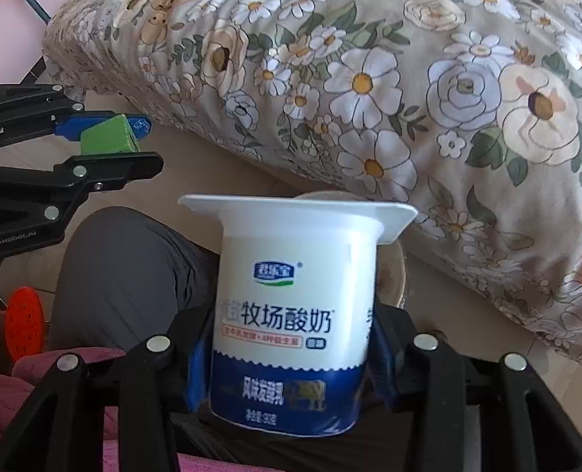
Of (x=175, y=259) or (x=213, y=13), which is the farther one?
(x=175, y=259)

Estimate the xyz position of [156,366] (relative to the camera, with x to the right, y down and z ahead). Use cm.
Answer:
(-3.4, 3.4, 7.1)

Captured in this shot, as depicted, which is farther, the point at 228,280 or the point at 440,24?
the point at 440,24

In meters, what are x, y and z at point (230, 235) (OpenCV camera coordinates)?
(-0.016, 0.000, 0.085)

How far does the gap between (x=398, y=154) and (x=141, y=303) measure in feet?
1.079

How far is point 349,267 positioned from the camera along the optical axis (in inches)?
3.10

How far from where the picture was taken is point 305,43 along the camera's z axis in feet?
0.871

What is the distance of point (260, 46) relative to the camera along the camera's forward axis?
0.935 ft

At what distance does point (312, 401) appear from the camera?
0.234 ft

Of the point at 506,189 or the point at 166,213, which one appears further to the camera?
the point at 166,213

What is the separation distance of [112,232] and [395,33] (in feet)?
1.270

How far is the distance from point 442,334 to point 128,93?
2.821ft

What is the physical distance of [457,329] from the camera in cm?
61.2

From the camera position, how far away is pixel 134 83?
469mm

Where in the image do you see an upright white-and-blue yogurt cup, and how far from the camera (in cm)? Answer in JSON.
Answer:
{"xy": [295, 323], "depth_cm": 7.4}

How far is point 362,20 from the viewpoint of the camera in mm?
243

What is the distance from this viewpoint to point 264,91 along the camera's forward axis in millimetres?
305

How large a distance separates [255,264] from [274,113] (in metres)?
0.263
